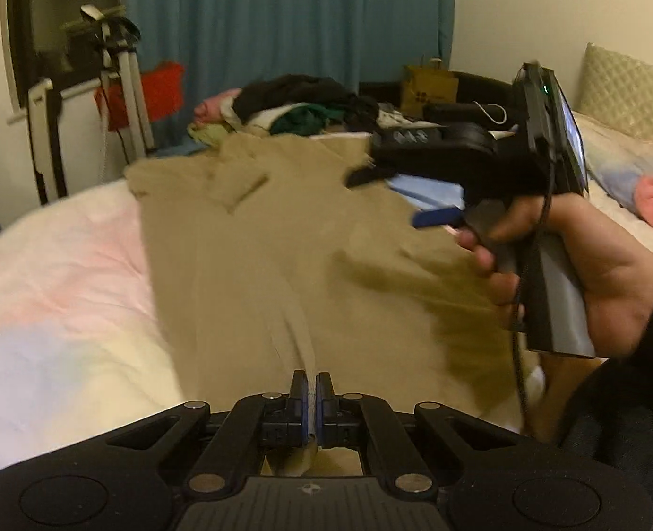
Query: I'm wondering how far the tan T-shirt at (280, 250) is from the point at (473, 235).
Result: 23.3 cm
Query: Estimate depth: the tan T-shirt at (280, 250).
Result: 41.2 cm
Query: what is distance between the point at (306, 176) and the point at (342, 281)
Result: 25.3 cm
